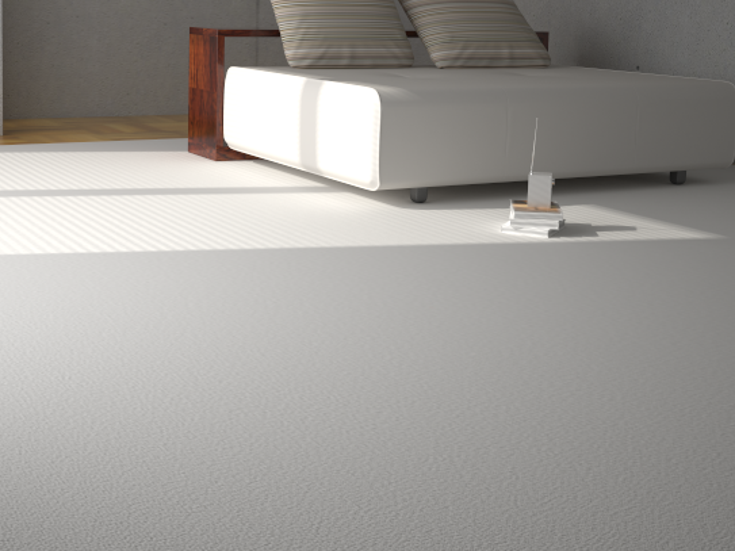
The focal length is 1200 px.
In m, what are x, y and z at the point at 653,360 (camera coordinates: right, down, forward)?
(0.73, 0.21, 3.16)

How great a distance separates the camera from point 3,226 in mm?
4524

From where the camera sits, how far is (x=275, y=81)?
19.1 feet

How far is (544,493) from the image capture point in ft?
7.59

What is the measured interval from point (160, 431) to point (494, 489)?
2.31 ft

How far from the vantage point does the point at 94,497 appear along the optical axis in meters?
2.19

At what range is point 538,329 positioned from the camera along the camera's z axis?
341 centimetres

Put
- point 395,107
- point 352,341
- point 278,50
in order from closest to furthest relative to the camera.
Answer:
point 352,341 → point 395,107 → point 278,50

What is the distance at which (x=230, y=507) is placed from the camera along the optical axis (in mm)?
2184

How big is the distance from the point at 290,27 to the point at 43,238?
2383 millimetres

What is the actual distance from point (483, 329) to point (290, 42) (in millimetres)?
3247

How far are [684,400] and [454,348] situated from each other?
608 millimetres

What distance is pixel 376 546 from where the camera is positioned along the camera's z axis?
207cm

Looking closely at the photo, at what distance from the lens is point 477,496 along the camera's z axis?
7.49ft

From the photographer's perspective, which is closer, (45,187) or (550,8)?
(45,187)

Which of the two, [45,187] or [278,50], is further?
[278,50]

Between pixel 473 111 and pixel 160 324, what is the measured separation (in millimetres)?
2392

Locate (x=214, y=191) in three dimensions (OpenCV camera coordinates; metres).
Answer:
(-0.70, -0.38, 5.48)

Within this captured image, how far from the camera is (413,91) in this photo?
515cm

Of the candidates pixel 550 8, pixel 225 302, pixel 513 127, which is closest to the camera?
pixel 225 302

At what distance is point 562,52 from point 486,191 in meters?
2.76

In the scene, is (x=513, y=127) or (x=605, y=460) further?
(x=513, y=127)

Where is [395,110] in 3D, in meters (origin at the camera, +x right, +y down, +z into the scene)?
(0.12, -0.70, 5.08)
